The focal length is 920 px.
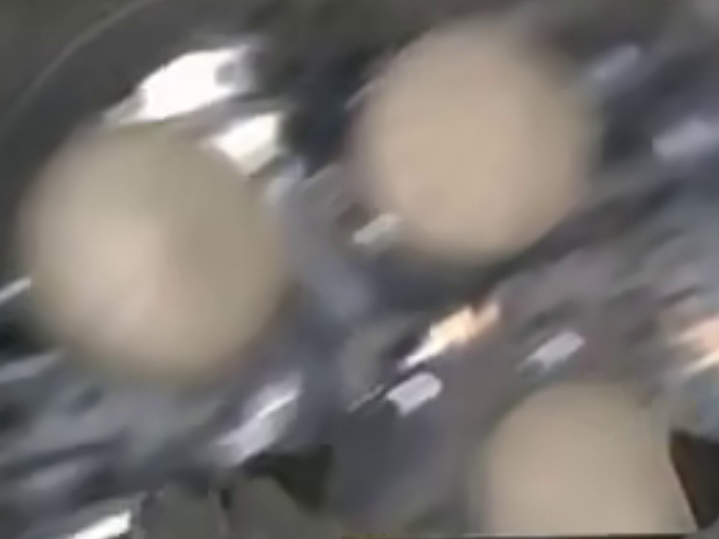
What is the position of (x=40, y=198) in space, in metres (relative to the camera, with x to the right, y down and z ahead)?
(-0.092, -0.021, 0.282)

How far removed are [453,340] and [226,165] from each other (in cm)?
8.9

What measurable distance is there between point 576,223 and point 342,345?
8.9 cm

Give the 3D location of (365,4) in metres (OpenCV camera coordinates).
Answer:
(0.003, -0.093, 0.322)

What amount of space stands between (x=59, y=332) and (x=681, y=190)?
0.205 metres

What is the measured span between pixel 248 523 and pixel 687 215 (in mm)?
202

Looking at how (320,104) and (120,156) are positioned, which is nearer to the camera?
(120,156)

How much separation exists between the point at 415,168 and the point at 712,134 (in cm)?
10.9

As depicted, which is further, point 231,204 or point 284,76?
point 284,76

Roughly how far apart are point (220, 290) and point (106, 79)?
3.32 inches

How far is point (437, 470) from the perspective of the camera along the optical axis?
0.941 feet

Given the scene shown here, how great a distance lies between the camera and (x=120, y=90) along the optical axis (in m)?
0.305

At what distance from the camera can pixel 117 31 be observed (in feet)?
0.988

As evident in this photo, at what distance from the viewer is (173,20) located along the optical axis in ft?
1.009

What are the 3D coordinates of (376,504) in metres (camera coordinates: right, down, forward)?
(0.006, 0.072, 0.285)

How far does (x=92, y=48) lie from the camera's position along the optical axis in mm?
299

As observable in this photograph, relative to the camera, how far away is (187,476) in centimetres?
28.8

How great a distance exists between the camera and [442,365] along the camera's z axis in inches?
11.52

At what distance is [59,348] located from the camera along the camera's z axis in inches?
11.21

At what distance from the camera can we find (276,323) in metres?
0.290

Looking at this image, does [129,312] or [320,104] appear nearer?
[129,312]
